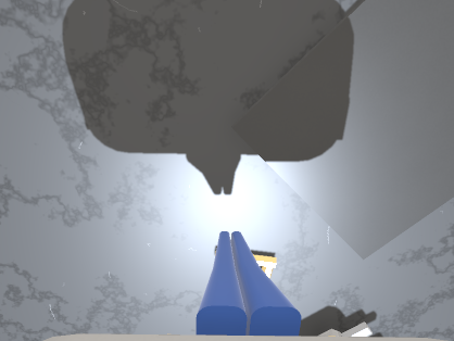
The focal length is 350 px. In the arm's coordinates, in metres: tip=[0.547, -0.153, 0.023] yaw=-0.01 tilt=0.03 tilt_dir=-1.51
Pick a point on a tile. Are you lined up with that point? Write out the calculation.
Tile: at (395, 114)
Going straight down, the gripper lands at: (226, 209)
Gap right in the image ≈ 0.068 m
Gap up in the image ≈ 0.048 m
Image right, in the arm's axes = (cos(yaw), sin(yaw)) = (cos(-0.01), sin(-0.01)) = (1.000, -0.010)
Image up, in the arm's axes = (-sin(yaw), cos(yaw)) = (0.010, 1.000)
Move = gap right · image right + gap up · image up = 0.068 · (1.000, -0.010) + 0.048 · (0.010, 1.000) = (0.068, 0.047) m
Target = tip + move = (0.547, -0.153) + (0.068, 0.047) = (0.615, -0.106) m
Distance to move = √(0.068² + 0.047²) = 0.083 m
Lined up (within 0.02 m)? 0.083 ≥ 0.02, so no
